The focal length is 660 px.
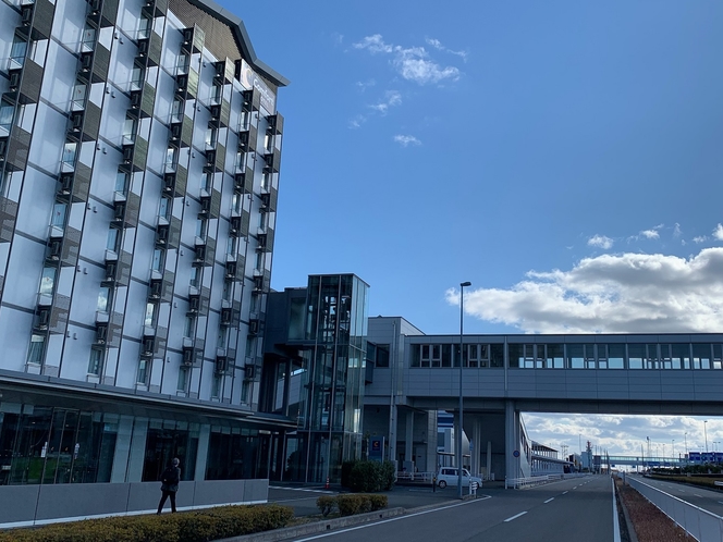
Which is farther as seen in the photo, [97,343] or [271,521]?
[97,343]

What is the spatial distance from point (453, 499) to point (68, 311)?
70.7ft

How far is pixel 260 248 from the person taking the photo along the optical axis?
1996 inches

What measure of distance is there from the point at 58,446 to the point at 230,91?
93.9 ft

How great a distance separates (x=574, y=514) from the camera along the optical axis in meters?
25.8

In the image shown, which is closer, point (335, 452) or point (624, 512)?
point (624, 512)

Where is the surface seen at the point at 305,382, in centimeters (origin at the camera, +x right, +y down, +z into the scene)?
(-387, 779, 4613)

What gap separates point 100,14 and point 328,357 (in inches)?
974

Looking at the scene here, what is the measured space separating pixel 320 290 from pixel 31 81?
2266 centimetres

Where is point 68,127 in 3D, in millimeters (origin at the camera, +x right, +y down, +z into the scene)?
(-14787, -7244, 34353)

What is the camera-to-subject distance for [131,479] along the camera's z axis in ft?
101

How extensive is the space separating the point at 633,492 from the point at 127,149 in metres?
38.3

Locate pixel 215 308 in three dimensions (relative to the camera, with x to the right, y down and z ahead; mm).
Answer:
(-9923, 2564, 45521)

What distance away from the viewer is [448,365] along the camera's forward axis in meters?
51.4

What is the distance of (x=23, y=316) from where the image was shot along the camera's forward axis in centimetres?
3156

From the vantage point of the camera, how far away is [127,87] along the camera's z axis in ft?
126

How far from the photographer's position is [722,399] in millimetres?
44478

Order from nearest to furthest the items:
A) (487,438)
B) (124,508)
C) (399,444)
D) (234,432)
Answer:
(124,508)
(234,432)
(399,444)
(487,438)

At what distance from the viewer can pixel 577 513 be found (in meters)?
26.5

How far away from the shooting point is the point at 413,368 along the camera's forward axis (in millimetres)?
52116

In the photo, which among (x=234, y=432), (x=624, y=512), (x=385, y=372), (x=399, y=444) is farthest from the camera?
(x=399, y=444)

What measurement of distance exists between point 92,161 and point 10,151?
5.45 m

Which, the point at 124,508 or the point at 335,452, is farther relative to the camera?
the point at 335,452
